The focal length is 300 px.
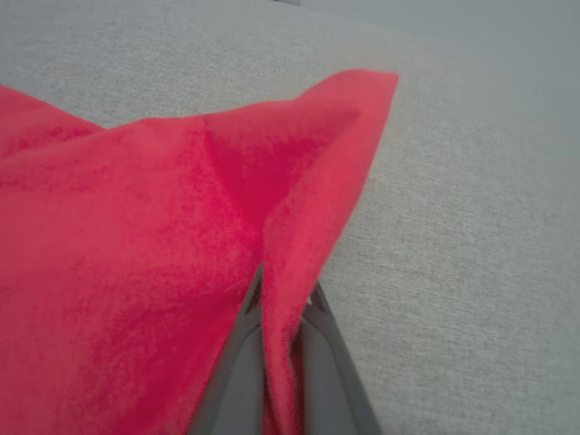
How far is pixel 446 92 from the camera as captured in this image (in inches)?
7.92

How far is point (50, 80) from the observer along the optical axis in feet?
0.514

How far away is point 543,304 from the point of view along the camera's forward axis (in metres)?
0.126

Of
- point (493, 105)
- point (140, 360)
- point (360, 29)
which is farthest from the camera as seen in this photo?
point (360, 29)

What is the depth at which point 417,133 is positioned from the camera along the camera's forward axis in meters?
0.171

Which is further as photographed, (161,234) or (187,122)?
(187,122)

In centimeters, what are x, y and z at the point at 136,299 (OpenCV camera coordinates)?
(-5.8, 3.1, 10.7)

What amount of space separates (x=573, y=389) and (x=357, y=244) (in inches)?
4.05

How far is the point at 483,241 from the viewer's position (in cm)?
13.8

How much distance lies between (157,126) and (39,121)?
56 millimetres

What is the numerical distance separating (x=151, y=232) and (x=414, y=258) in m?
0.111

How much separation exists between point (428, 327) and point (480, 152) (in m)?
0.111

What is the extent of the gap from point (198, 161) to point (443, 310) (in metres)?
0.122

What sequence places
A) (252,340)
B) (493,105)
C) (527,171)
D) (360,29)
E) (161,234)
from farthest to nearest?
(360,29) → (493,105) → (527,171) → (161,234) → (252,340)

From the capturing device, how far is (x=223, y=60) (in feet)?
0.607

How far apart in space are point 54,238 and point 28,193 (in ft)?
0.085

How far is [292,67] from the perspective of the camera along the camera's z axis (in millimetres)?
191

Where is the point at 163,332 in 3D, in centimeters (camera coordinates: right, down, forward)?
(-4.6, 4.1, 10.2)

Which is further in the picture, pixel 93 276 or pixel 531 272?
pixel 531 272

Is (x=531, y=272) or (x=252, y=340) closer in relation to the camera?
(x=252, y=340)

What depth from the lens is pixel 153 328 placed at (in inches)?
4.07

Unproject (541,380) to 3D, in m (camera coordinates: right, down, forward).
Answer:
(0.098, 0.063, 0.110)

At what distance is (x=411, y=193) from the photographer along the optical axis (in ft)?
0.480
